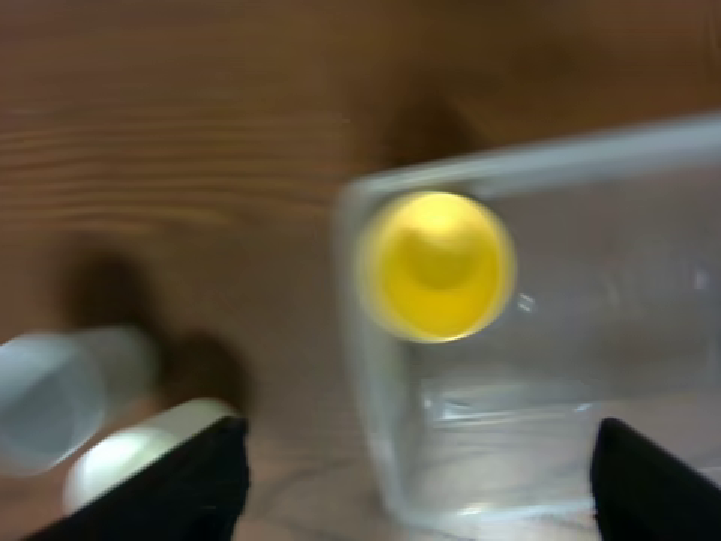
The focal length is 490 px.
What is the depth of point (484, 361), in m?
0.354
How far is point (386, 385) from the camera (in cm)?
36.2
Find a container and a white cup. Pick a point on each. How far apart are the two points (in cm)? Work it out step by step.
Container: pixel (690, 323), depth ≈ 34.2 cm
White cup: pixel (42, 389), depth ≈ 31.8 cm
Gap in the image plane ≈ 44.1 cm
Depth gap = 34.2 - 31.8 = 2.4 cm
Total distance = sqrt(gap in the image plane^2 + depth gap^2) = sqrt(44.1^2 + 2.4^2) = 44.2 cm
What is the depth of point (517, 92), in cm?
33.5
